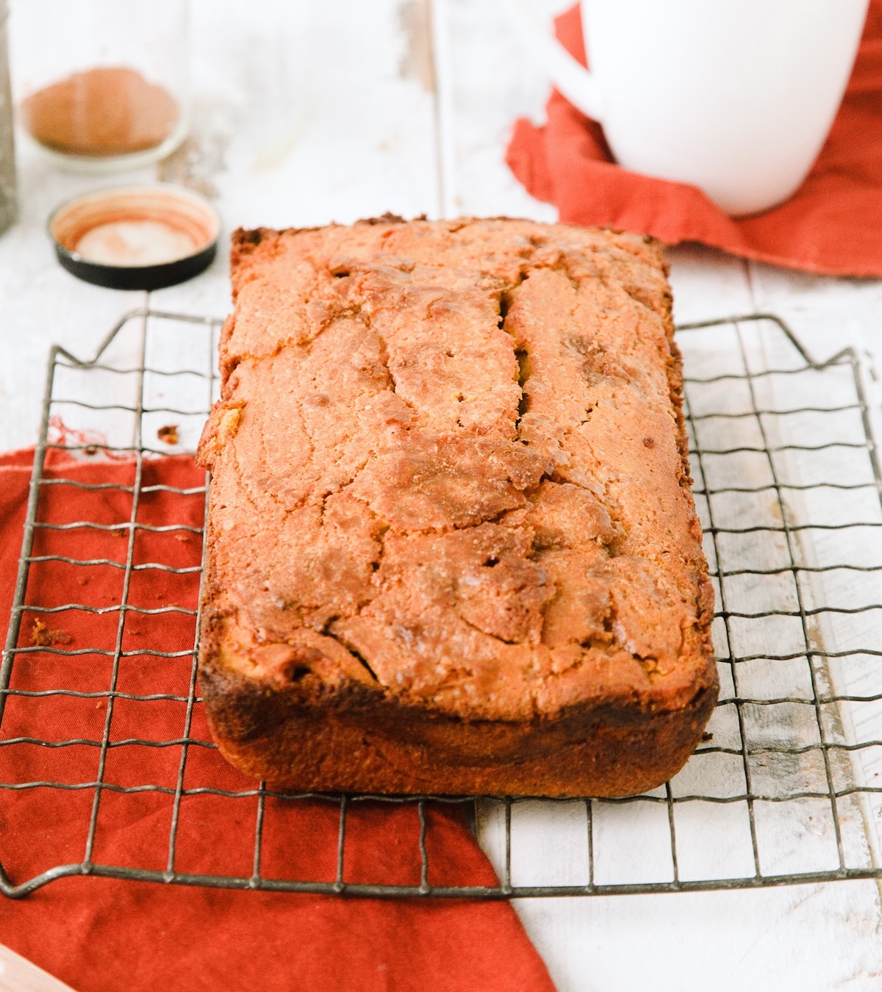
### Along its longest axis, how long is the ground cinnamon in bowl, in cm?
5.6

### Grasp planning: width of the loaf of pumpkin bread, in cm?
12.0

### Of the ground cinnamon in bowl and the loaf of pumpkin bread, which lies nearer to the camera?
loaf of pumpkin bread

